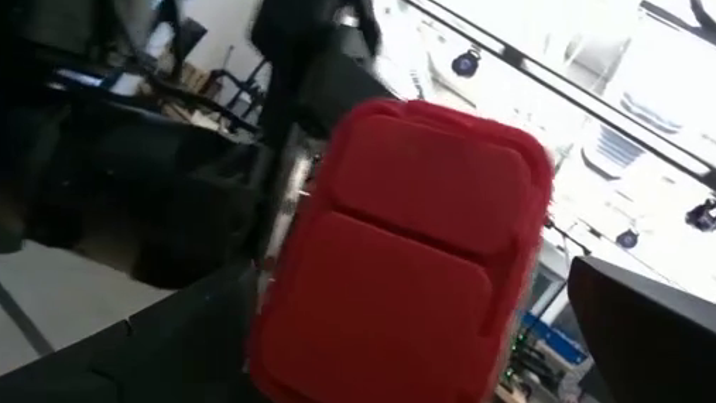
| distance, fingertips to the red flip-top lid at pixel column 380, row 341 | 1.1 inches. |
